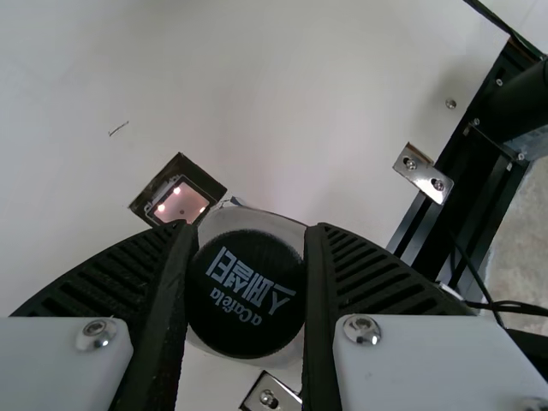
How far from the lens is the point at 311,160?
0.34m

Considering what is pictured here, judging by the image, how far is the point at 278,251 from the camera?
0.11 meters

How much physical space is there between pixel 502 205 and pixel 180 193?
1.174 ft

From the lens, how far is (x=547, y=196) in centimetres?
84.4

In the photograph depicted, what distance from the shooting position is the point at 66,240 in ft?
0.94

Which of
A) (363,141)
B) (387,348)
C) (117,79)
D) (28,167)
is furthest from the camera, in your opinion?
(363,141)

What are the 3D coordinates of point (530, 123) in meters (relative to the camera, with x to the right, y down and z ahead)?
(0.278, -0.083, 0.358)

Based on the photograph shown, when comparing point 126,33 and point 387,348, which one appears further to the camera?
point 126,33

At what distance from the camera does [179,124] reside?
0.33 metres

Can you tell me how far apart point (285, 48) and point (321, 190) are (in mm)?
162

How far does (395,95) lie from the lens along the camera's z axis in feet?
1.25

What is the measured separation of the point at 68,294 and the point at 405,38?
437 millimetres

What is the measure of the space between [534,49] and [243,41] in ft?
1.27

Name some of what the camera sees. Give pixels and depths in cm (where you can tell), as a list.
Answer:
- scanner window (180, 200)
- black cap (247, 294): 10.3 cm

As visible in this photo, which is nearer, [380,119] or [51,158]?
[51,158]

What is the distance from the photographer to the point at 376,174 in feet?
1.17

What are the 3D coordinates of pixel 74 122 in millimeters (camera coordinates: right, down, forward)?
(-184, -71, 305)

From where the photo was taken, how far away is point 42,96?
0.30 m
